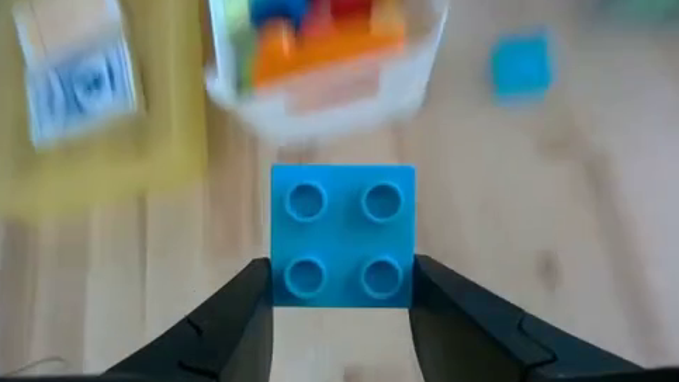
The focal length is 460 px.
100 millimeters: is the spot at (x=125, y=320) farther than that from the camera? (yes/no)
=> yes
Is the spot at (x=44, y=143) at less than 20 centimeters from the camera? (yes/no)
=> no
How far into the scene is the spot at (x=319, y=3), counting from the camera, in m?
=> 0.313
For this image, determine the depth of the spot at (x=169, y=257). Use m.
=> 0.309
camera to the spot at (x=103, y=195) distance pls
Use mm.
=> 309
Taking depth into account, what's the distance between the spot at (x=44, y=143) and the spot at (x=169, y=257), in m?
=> 0.141
